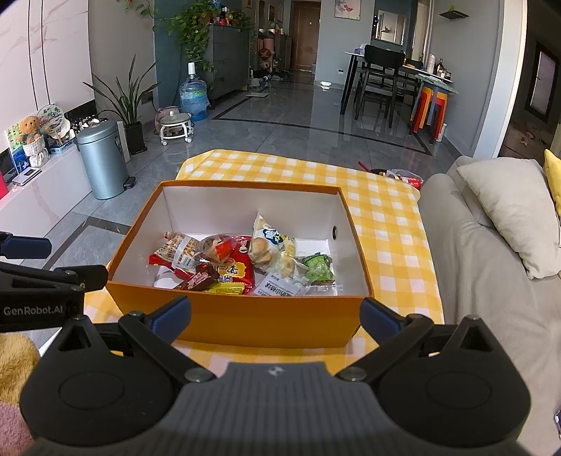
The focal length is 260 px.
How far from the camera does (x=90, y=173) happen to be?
3.751ft

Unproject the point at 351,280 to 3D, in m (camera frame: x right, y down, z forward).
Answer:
(0.097, 0.056, 0.331)

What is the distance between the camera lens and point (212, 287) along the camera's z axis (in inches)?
14.11

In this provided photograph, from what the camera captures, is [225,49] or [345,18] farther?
[345,18]

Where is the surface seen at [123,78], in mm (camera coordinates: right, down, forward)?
(-1193, -1233, 1513)

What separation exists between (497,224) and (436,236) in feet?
0.670

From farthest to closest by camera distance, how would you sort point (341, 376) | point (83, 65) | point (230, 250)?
point (83, 65) > point (230, 250) > point (341, 376)

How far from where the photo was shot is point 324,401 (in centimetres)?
4.6

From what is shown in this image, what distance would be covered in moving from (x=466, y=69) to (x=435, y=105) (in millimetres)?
579

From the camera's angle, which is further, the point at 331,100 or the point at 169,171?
the point at 331,100

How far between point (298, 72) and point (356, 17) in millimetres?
1813

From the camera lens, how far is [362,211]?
55.7cm

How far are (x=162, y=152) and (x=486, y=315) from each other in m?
1.981

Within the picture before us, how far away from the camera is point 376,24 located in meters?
3.270

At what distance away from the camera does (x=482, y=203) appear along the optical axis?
0.564m

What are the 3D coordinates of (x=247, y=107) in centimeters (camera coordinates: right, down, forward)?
(-31.9, -142.3, 263.4)

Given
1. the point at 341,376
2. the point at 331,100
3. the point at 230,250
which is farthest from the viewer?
the point at 331,100

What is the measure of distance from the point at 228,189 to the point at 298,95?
3395 mm

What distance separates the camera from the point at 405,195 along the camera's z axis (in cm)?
62.7

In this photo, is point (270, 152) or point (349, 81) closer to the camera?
point (270, 152)

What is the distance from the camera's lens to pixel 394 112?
9.999 feet

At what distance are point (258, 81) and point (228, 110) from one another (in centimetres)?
147.3

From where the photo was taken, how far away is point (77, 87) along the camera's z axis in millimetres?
1121
